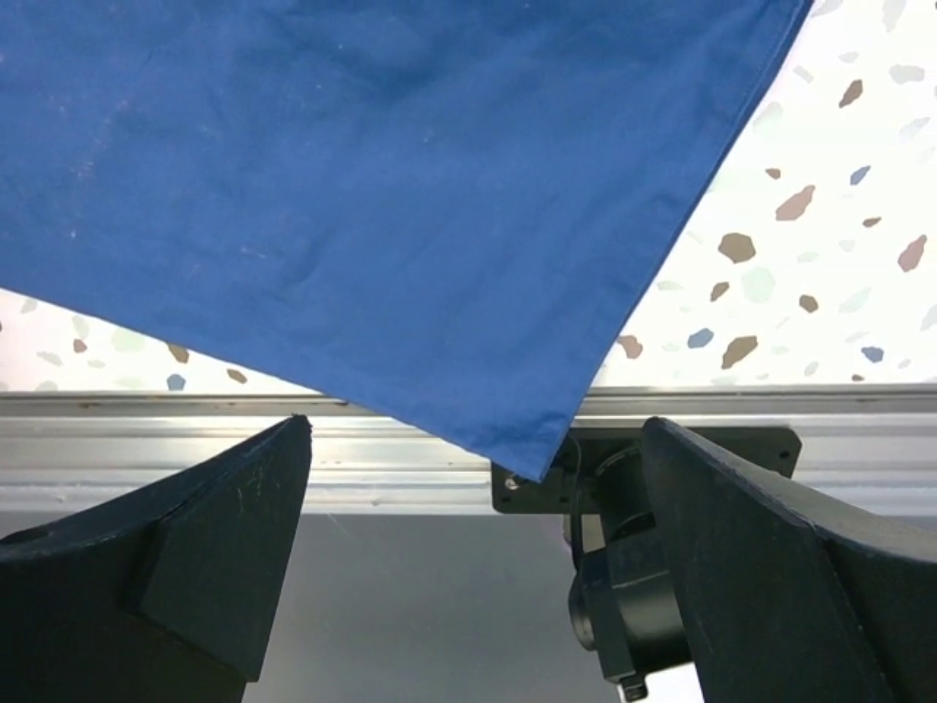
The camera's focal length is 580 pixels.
hand lateral shift for the cloth at pixel 404,208	0.038 m to the left
gripper advance to level with the cloth at pixel 404,208	0.172 m
